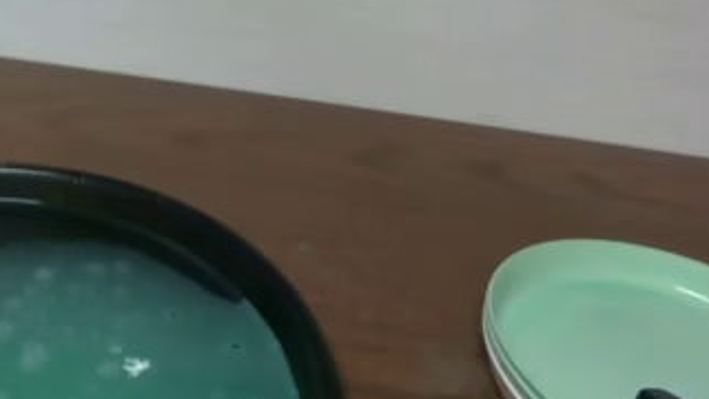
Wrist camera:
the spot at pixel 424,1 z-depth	58.0 cm
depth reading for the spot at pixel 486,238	47.9 cm
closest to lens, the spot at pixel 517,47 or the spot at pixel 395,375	The spot at pixel 395,375
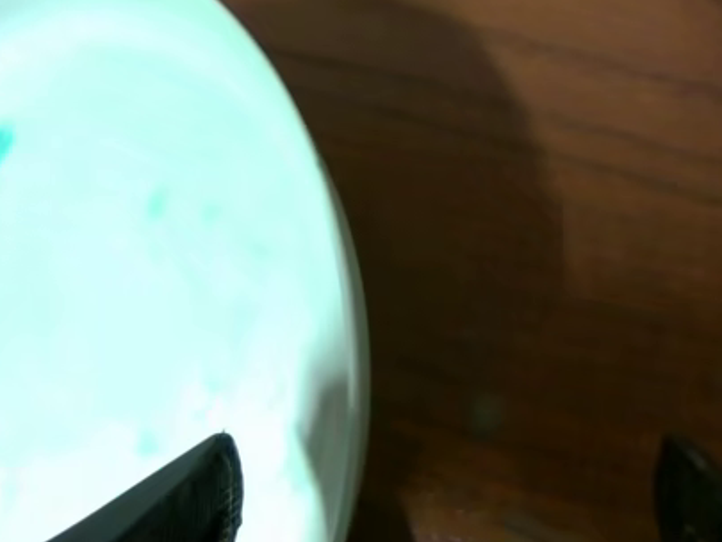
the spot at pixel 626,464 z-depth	12.0 cm
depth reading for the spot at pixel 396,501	13.6 cm
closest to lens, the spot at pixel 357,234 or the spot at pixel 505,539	The spot at pixel 505,539
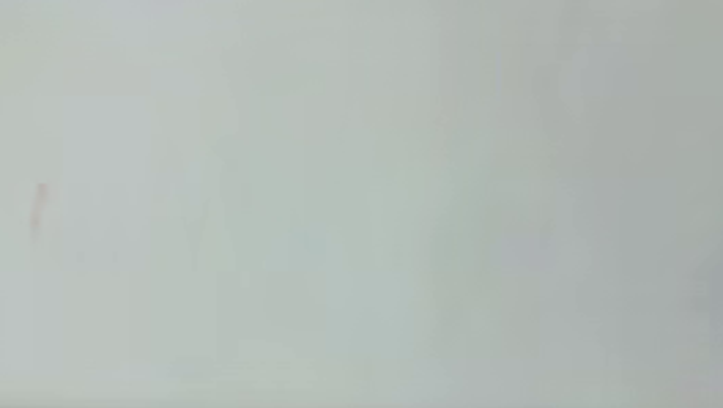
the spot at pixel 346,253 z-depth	61.4 cm
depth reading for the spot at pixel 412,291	62.3 cm
